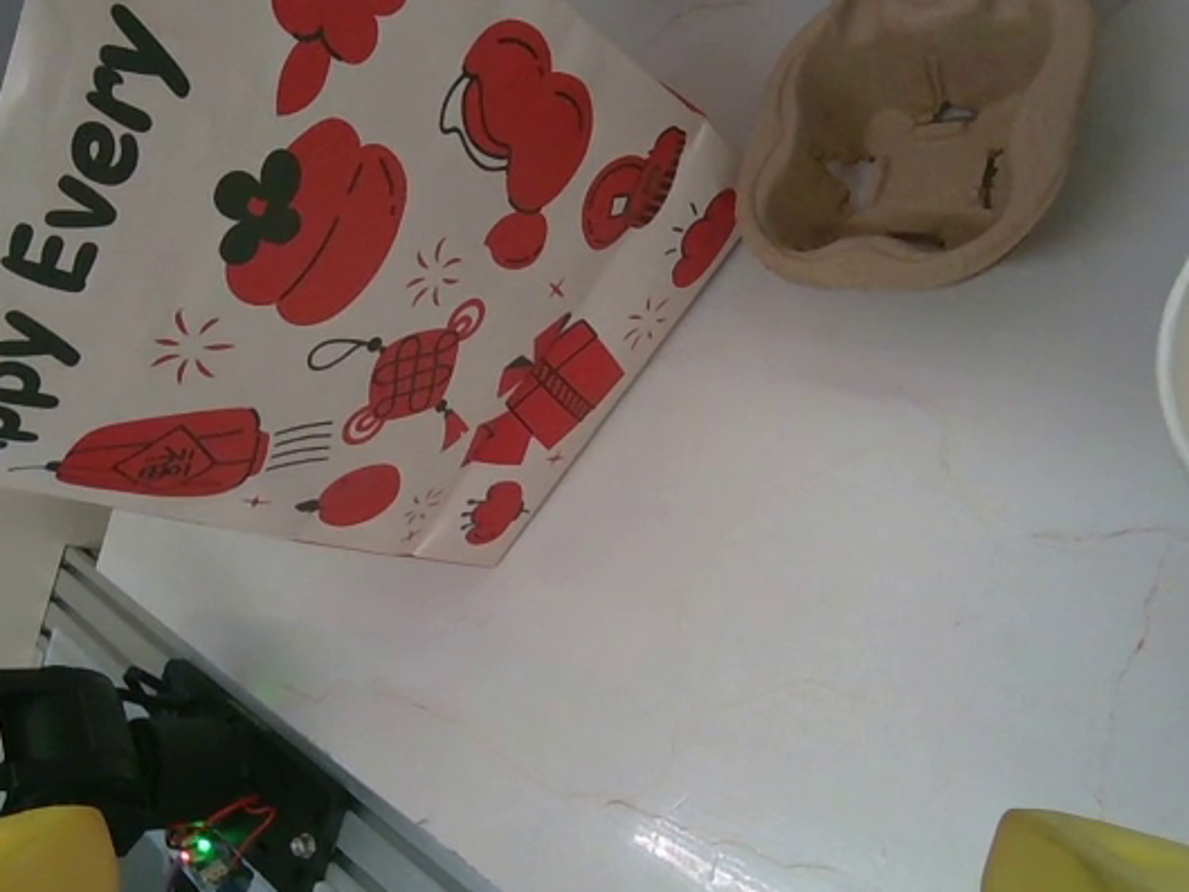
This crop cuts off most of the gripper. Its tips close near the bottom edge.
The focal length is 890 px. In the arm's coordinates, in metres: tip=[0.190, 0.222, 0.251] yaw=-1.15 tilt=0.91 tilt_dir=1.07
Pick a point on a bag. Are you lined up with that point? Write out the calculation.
Bag: at (313, 270)
Spot straight below the gripper: (1012, 772)
Gap right in the picture ≈ -0.141 m
Gap up in the picture ≈ 0.147 m
Picture right, in the arm's axes = (cos(yaw), sin(yaw)) = (cos(-1.15), sin(-1.15)) = (0.408, -0.913)
Picture up, in the arm's axes = (-sin(yaw), cos(yaw)) = (0.913, 0.408)
Move = gap right * picture right + gap up * picture up = -0.141 * (0.408, -0.913) + 0.147 * (0.913, 0.408) = (0.077, 0.189) m
Goal = tip + move = (0.190, 0.222) + (0.077, 0.189) = (0.267, 0.411) m
Length of the move = sqrt(0.077^2 + 0.189^2) = 0.204 m
Lined up (within 0.02 m)? 0.204 >= 0.02, so no
